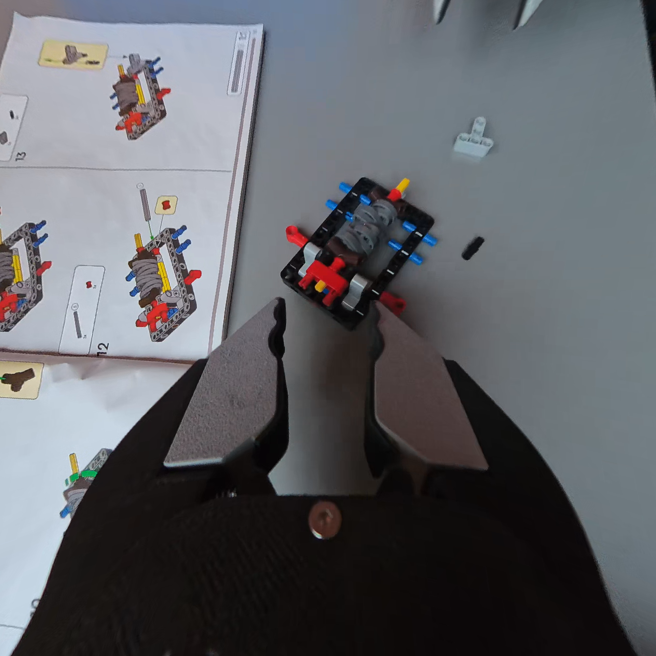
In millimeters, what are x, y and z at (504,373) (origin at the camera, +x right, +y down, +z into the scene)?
(101, 26, 158)

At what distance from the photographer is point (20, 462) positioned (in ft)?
0.470

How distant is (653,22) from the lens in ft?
0.772

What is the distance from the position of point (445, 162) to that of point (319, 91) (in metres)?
0.108

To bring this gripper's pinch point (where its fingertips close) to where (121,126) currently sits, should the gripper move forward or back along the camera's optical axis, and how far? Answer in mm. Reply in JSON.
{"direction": "forward", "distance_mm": 45}

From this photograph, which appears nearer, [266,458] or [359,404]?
[266,458]

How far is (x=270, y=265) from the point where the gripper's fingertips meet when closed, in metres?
0.052

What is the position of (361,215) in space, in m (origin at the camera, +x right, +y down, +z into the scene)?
(0.018, -0.061, 0.149)

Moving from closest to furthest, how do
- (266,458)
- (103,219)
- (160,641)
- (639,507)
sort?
(160,641) → (266,458) → (639,507) → (103,219)

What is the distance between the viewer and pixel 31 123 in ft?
0.652

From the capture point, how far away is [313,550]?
0.046 m

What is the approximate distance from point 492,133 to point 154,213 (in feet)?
0.776

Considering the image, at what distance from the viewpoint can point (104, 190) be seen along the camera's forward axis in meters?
0.186

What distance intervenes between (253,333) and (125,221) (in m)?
0.148

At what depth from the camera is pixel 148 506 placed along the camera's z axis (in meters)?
0.055

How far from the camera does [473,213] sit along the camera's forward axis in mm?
179

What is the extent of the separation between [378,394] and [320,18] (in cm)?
29.9

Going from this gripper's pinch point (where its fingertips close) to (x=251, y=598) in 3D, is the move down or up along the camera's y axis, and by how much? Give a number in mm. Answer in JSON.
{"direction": "down", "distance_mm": 55}

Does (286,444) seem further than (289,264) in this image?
No

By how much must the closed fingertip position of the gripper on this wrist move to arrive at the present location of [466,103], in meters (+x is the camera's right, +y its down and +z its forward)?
(0.100, -0.147, 0.045)

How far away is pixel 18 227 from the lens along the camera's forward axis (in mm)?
181

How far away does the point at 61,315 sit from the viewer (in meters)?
0.168

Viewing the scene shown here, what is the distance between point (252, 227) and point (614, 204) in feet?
0.775

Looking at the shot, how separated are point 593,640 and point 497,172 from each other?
222 mm

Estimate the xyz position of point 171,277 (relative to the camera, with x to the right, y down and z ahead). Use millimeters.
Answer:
(-98, -32, 172)

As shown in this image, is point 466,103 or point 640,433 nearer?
point 640,433

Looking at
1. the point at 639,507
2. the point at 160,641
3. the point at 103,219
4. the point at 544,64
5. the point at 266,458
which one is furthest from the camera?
the point at 544,64
